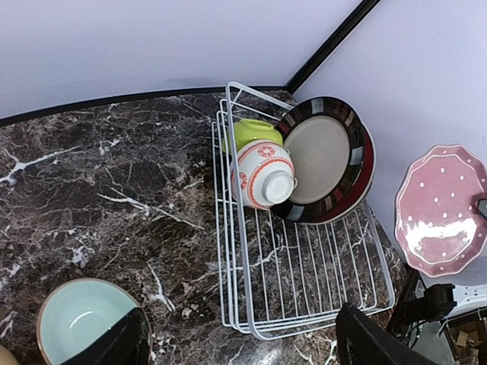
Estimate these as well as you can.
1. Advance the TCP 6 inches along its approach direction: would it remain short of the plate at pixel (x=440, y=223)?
yes
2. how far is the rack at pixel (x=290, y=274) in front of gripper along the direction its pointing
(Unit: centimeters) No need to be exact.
roughly 27 centimeters
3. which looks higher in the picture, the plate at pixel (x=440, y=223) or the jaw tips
the plate at pixel (x=440, y=223)
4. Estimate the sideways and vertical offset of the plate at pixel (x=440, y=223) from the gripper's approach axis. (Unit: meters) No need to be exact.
0.29 meters right, 0.09 meters down
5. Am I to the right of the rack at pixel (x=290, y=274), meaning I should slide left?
no
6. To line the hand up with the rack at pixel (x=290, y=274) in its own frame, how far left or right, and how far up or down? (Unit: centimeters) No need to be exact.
9 centimeters right, 24 centimeters down
